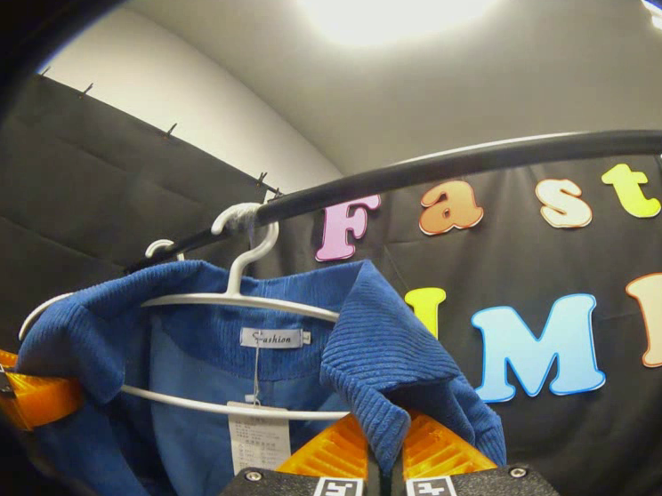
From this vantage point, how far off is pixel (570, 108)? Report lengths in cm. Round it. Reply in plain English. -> The estimated depth of pixel (570, 108) from the camera is 146 centimetres.
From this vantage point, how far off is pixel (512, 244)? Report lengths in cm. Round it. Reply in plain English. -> The estimated depth of pixel (512, 244) from the camera is 74 centimetres.
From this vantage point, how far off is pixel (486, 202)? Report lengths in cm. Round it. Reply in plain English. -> The estimated depth of pixel (486, 202) from the camera is 87 centimetres.
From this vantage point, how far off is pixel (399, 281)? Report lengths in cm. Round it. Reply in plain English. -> The estimated depth of pixel (399, 281) from the camera is 91 centimetres.
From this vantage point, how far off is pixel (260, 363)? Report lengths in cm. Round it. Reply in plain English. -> The estimated depth of pixel (260, 363) from the camera is 20 centimetres.
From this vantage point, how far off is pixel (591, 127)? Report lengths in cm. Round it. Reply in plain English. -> The estimated depth of pixel (591, 127) from the camera is 150 centimetres.
